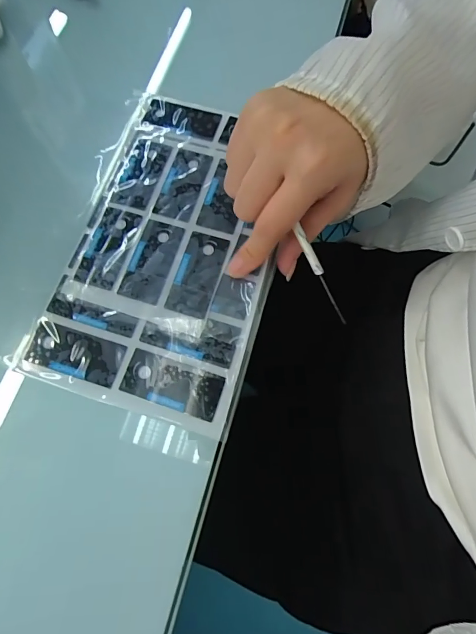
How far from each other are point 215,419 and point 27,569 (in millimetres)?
669

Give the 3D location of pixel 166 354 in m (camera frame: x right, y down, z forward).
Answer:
(-0.045, 0.022, 0.236)

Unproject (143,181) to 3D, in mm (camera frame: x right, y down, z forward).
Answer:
(-71, -102, 272)

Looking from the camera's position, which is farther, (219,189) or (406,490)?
(406,490)

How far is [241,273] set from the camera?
24.6 cm

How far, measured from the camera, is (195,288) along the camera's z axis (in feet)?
0.82

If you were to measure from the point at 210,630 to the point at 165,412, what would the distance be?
864mm

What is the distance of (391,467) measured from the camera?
431 millimetres

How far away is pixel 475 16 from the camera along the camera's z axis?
0.23 meters

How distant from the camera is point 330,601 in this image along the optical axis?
0.38m

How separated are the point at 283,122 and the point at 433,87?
0.330 ft

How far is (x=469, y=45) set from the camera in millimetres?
229

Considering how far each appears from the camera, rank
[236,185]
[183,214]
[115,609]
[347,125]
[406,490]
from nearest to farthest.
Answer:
1. [347,125]
2. [236,185]
3. [183,214]
4. [406,490]
5. [115,609]

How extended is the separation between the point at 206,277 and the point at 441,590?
1.122ft

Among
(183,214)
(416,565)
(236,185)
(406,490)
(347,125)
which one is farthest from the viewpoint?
(406,490)

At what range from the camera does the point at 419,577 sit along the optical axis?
0.36 m

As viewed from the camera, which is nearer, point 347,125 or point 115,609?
point 347,125

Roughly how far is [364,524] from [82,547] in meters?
0.56

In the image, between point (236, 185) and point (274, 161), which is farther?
point (236, 185)

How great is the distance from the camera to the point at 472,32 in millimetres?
230

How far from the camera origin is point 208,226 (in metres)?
0.26

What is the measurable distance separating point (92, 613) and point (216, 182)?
0.71 meters

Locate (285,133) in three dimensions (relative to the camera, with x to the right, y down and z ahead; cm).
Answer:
(2.4, -9.6, 19.1)
